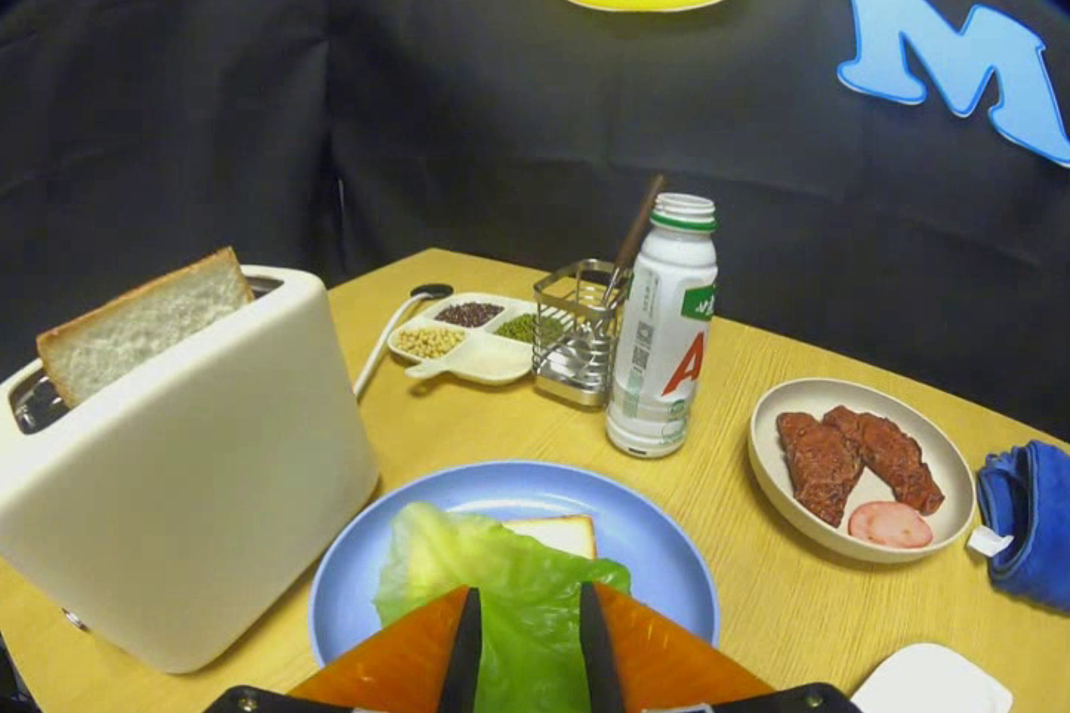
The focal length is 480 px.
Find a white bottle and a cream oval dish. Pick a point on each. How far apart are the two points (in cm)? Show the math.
White bottle: at (662, 330), depth: about 29.5 cm
Cream oval dish: at (773, 493), depth: about 29.1 cm
Offset across the image: about 14.5 cm
Depth offset = 29.5 - 29.1 = 0.4 cm
Total distance = sqrt(offset across the image^2 + depth offset^2) = sqrt(14.5^2 + 0.4^2) = 14.5 cm
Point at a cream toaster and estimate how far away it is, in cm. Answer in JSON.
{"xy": [181, 500], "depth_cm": 16.9}
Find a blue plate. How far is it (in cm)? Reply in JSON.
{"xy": [662, 551], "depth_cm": 25.9}
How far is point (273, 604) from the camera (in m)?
0.242
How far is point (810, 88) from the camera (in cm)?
38.4
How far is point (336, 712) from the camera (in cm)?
6.4
